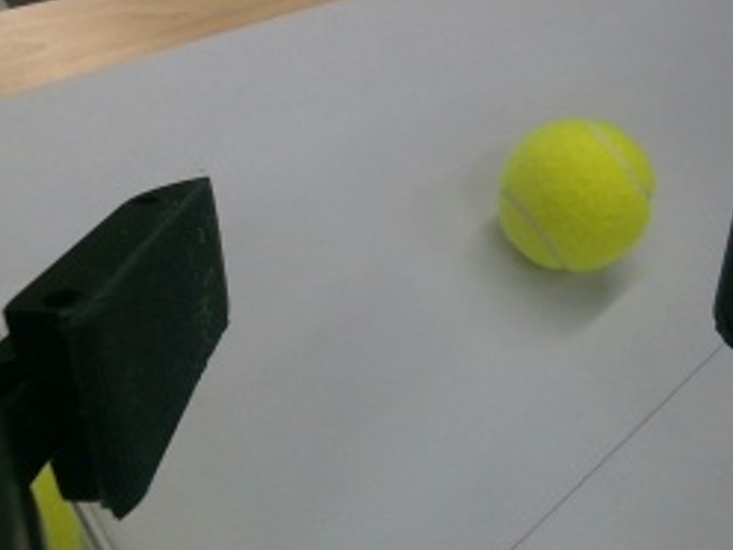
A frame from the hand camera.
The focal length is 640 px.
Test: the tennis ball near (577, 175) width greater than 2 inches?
yes
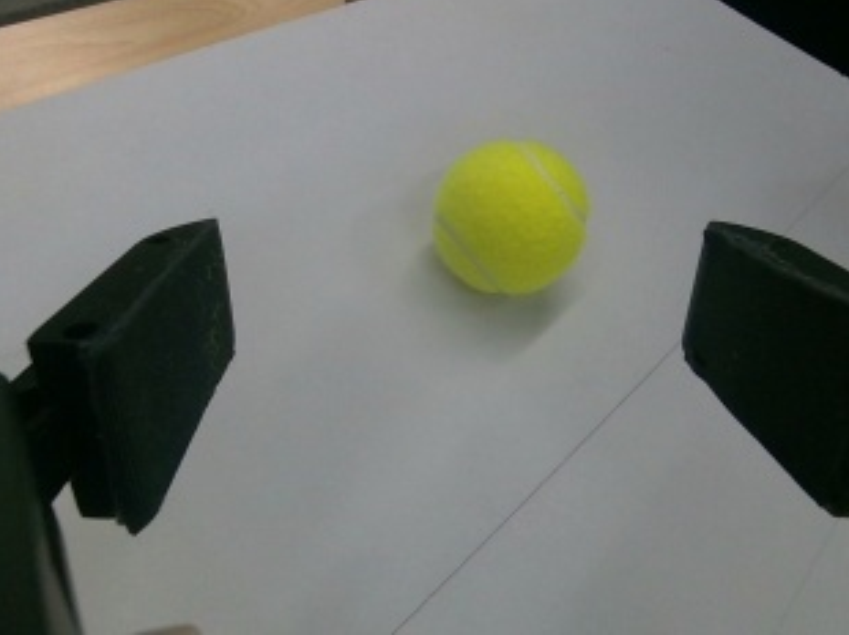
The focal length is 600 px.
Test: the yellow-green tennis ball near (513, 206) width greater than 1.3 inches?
yes
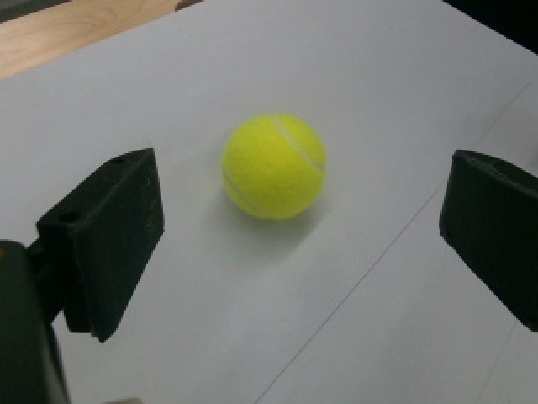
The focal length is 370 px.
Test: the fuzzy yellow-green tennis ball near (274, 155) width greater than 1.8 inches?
yes
